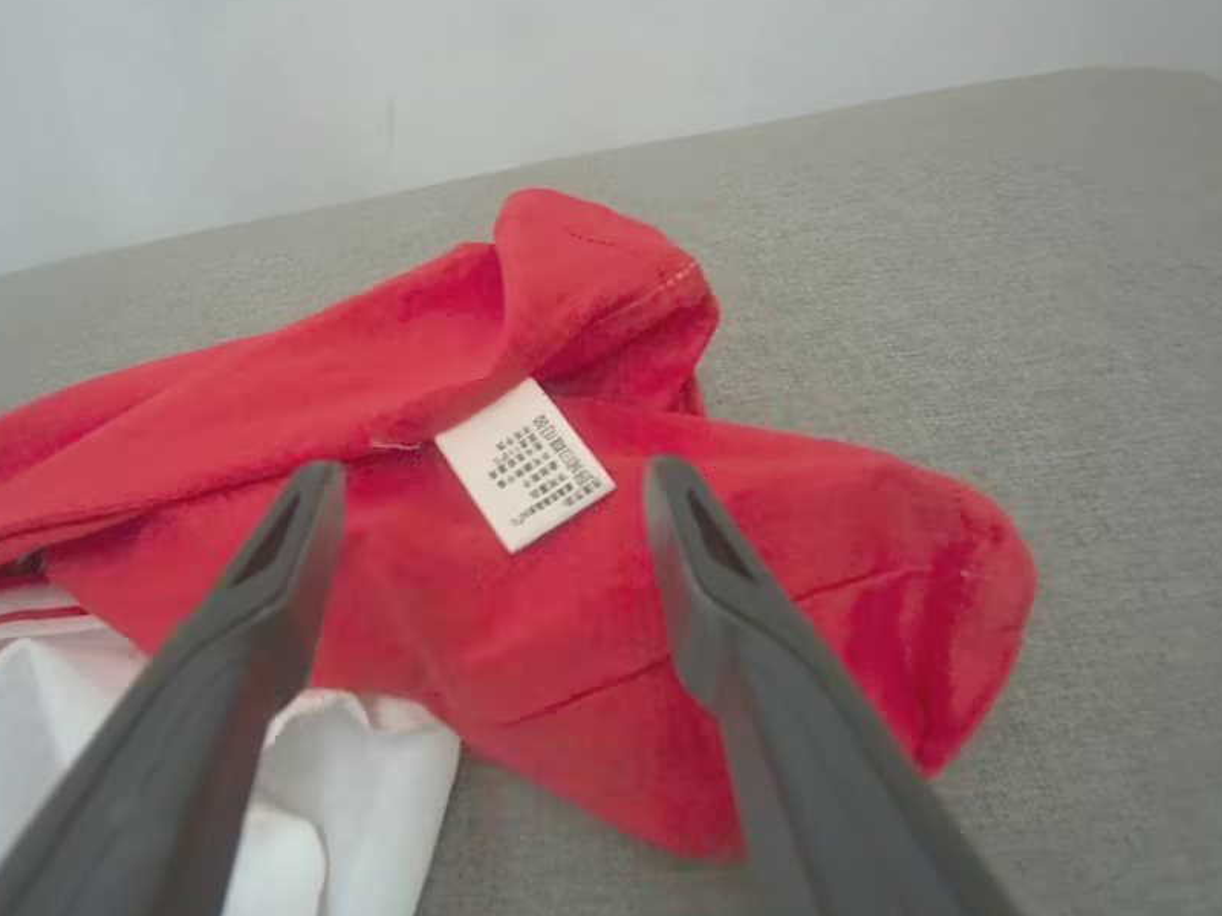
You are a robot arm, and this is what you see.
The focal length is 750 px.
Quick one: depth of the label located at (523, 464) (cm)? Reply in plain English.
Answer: The label located at (523, 464) appears at a camera distance of 16.6 cm.
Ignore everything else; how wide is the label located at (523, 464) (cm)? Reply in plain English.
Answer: The label located at (523, 464) has a width of 2.7 cm.
